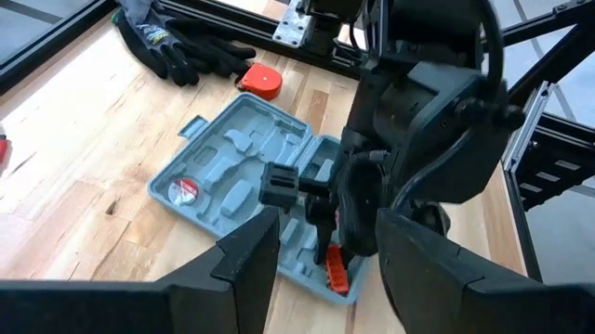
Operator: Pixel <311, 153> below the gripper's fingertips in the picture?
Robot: no
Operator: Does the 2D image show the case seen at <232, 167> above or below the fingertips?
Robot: above
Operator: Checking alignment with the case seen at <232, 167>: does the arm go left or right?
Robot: left
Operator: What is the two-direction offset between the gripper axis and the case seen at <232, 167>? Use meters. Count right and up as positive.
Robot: -0.097, -0.074
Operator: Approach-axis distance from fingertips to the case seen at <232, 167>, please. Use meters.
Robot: 0.267
